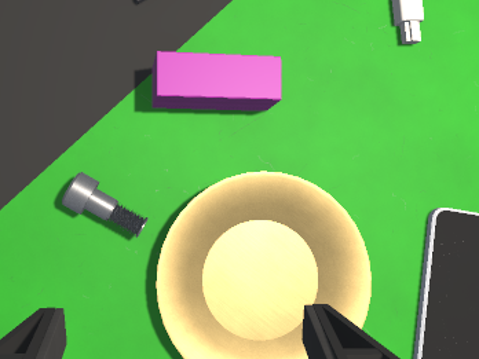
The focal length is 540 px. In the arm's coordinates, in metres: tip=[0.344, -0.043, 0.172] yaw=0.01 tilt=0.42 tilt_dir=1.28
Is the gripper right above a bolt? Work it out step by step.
Bolt: pixel (101, 204)
Spot straight below the gripper: (134, 260)
Offset right in the image ~ -0.023 m
Offset up in the image ~ 0.037 m
Image right, in the arm's axes = (cos(yaw), sin(yaw)) = (cos(0.01), sin(0.01)) = (1.000, 0.010)
Image up, in the arm's axes = (-sin(yaw), cos(yaw)) = (-0.010, 1.000)
Move = offset right * image right + offset up * image up = -0.023 * (1.000, 0.010) + 0.037 * (-0.010, 1.000) = (-0.023, 0.037) m
Goal = tip + move = (0.344, -0.043) + (-0.023, 0.037) = (0.321, -0.006) m
Length of the move = sqrt((-0.023)**2 + 0.037**2) = 0.044 m
Lined up (within 0.02 m)? 0.044 >= 0.02, so no
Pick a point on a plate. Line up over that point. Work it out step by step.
Plate: pixel (258, 278)
Spot straight below the gripper: (134, 260)
Offset right in the image ~ 0.086 m
Offset up in the image ~ -0.014 m
Image right, in the arm's axes = (cos(yaw), sin(yaw)) = (cos(0.01), sin(0.01)) = (1.000, 0.010)
Image up, in the arm's axes = (-sin(yaw), cos(yaw)) = (-0.010, 1.000)
Move = offset right * image right + offset up * image up = 0.086 * (1.000, 0.010) + (-0.014) * (-0.010, 1.000) = (0.086, -0.013) m
Goal = tip + move = (0.344, -0.043) + (0.086, -0.013) = (0.430, -0.056) m
Length of the move = sqrt(0.086**2 + (-0.013)**2) = 0.087 m
Lined up before moving (within 0.02 m)? 0.087 >= 0.02, so no
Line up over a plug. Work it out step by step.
Plug: pixel (408, 4)
Spot straight below the gripper: (134, 260)
Offset right in the image ~ 0.201 m
Offset up in the image ~ 0.184 m
Image right, in the arm's axes = (cos(yaw), sin(yaw)) = (cos(0.01), sin(0.01)) = (1.000, 0.010)
Image up, in the arm's axes = (-sin(yaw), cos(yaw)) = (-0.010, 1.000)
Move = offset right * image right + offset up * image up = 0.201 * (1.000, 0.010) + 0.184 * (-0.010, 1.000) = (0.199, 0.186) m
Goal = tip + move = (0.344, -0.043) + (0.199, 0.186) = (0.543, 0.143) m
Length of the move = sqrt(0.199**2 + 0.186**2) = 0.272 m
Lined up before moving (within 0.02 m)? 0.272 >= 0.02, so no
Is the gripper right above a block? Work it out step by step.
Block: pixel (216, 81)
Spot straight below the gripper: (134, 260)
Offset right in the image ~ 0.051 m
Offset up in the image ~ 0.115 m
Image right, in the arm's axes = (cos(yaw), sin(yaw)) = (cos(0.01), sin(0.01)) = (1.000, 0.010)
Image up, in the arm's axes = (-sin(yaw), cos(yaw)) = (-0.010, 1.000)
Move = offset right * image right + offset up * image up = 0.051 * (1.000, 0.010) + 0.115 * (-0.010, 1.000) = (0.050, 0.116) m
Goal = tip + move = (0.344, -0.043) + (0.050, 0.116) = (0.394, 0.073) m
Length of the move = sqrt(0.050**2 + 0.116**2) = 0.126 m
Lined up (within 0.02 m)? 0.126 >= 0.02, so no
